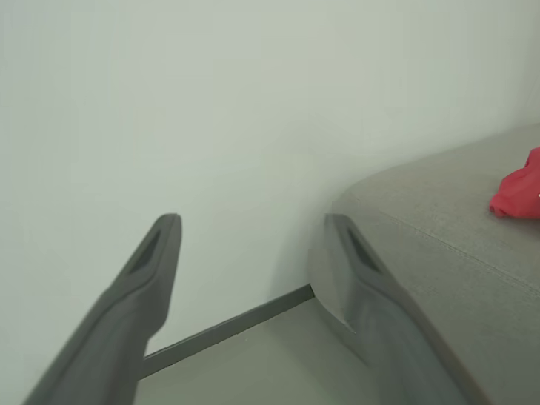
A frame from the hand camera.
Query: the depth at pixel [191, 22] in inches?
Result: Looks like 16 inches.
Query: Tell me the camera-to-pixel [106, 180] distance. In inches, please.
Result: The camera is 17 inches from pixel [106, 180].
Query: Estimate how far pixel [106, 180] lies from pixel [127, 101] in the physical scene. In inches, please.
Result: The distance is about 4 inches.
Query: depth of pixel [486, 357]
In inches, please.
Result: 17 inches, roughly.
